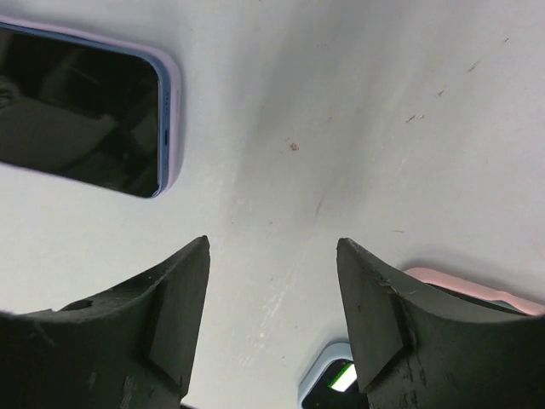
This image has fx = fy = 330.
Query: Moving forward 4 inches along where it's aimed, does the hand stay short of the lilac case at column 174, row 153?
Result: No
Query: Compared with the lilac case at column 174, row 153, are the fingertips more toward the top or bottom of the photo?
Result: Bottom
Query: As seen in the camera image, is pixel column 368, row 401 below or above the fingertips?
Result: Below
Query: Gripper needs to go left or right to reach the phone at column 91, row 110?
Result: Left
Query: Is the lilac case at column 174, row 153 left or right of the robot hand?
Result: Left
